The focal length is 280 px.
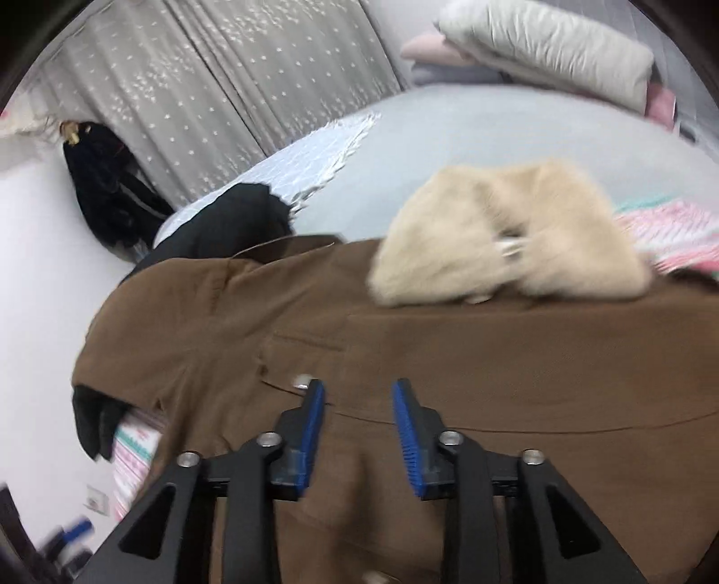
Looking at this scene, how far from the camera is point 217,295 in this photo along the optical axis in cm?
28.6

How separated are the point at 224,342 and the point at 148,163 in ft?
6.713

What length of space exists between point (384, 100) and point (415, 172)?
979 millimetres

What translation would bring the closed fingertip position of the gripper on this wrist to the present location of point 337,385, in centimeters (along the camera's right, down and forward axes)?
(-1.8, 1.4, 6.3)

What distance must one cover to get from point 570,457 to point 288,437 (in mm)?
150

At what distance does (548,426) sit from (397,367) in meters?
0.107

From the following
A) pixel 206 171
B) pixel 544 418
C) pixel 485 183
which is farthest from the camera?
pixel 206 171

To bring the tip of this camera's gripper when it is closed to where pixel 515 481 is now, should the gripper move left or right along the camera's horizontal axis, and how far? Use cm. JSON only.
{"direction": "right", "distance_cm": 4.4}

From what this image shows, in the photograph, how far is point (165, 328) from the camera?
0.888 ft

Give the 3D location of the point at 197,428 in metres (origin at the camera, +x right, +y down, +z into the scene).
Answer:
(-0.150, 0.105, 0.207)

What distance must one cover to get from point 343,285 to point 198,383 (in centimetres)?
17.7

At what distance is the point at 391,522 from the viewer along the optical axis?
126mm

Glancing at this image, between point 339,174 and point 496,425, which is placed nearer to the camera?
point 496,425

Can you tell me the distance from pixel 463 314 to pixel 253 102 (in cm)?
211.8

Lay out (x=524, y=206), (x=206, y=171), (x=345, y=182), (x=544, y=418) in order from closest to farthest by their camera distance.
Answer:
(x=544, y=418) < (x=524, y=206) < (x=345, y=182) < (x=206, y=171)

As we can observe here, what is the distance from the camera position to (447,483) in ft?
0.207

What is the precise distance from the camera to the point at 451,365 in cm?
17.0

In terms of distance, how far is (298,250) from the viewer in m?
0.313

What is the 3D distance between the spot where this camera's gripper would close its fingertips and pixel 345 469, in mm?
67

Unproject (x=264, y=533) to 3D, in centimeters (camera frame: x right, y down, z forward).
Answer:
(-2.1, 4.8, 4.4)

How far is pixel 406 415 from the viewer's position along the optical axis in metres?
0.095

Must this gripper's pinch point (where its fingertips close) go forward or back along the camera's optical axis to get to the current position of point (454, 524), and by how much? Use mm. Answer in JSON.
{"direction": "back", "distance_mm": 81}

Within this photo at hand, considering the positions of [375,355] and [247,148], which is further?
[247,148]

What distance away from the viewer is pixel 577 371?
13.0 cm

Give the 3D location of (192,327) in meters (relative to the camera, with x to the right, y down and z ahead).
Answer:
(-0.191, 0.015, 0.273)

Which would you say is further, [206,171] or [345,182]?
[206,171]

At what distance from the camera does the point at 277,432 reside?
0.082 metres
